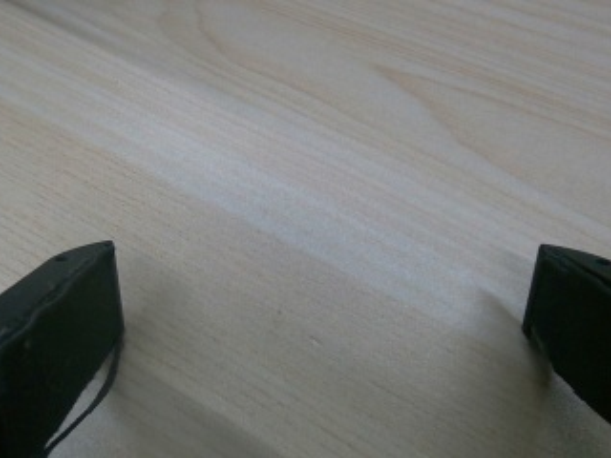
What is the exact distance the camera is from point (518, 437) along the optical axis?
8.9 centimetres

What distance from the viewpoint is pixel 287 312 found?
9.9 centimetres

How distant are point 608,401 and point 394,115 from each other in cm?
8.9

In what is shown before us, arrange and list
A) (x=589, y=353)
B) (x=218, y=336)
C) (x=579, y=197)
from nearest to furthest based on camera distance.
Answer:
(x=589, y=353)
(x=218, y=336)
(x=579, y=197)

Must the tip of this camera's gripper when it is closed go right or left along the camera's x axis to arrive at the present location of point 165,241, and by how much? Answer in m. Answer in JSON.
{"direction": "left", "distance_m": 0.039}

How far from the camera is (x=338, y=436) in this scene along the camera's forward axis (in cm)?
8.8

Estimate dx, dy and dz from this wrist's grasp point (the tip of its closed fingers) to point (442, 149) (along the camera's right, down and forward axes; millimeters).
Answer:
(37, -30, 11)

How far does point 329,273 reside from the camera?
104mm

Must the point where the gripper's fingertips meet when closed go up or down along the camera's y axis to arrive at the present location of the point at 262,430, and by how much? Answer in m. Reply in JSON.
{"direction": "down", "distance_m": 0.036}

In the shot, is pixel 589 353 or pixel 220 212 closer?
pixel 589 353

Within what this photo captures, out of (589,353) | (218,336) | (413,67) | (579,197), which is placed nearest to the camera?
(589,353)

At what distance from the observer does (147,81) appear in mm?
131

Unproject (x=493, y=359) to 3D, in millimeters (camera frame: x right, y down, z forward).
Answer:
(43, 30, 97)

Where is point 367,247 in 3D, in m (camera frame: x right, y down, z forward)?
(0.016, 0.005, 0.108)

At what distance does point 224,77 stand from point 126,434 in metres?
0.105

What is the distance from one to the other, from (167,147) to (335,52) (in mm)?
65

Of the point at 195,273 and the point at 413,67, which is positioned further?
the point at 413,67

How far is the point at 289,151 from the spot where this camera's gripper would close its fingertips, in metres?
0.031

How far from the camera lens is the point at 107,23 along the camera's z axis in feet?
0.468

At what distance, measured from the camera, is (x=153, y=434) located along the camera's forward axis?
0.282ft

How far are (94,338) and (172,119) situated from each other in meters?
0.076

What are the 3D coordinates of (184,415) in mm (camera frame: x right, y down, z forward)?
(-26, 40, 88)

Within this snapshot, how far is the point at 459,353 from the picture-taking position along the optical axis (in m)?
0.097

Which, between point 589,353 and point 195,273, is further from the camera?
point 195,273

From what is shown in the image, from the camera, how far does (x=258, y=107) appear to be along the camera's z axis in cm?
12.8

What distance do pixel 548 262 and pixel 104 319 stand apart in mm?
83

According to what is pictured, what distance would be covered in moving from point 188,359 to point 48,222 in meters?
0.054
